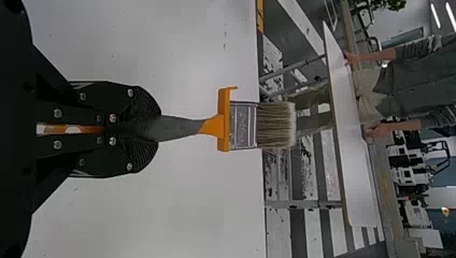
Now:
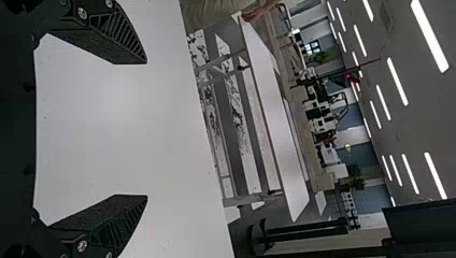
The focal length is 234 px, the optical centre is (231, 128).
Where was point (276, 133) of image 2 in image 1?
[351, 192]
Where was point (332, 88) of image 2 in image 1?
[429, 135]
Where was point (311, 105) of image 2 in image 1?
[397, 151]
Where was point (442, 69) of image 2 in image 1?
out of view
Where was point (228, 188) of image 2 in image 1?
[284, 234]
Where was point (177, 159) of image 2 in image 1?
[222, 232]
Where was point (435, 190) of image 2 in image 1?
out of view
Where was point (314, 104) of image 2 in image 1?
[401, 150]
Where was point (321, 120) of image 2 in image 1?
[408, 171]
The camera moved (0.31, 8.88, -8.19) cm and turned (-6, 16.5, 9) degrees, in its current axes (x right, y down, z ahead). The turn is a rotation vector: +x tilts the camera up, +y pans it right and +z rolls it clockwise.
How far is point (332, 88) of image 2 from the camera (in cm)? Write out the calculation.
Same point in image 1: (429, 135)
Lens distortion: small
With the camera's turn undone = (429, 135) rotated by (6, -16.5, -9) degrees = (332, 90)
Parallax in y = 90 - 88 = 2 px, too small to triangulate
Estimated depth ≈ 1156.3 cm
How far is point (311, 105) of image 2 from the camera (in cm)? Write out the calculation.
Same point in image 1: (397, 151)
Lens distortion: small
With the camera's turn undone = (397, 151) rotated by (6, -16.5, -9) degrees = (311, 107)
Parallax in y = 107 - 105 = 2 px, too small to triangulate
Estimated depth ≈ 907.8 cm
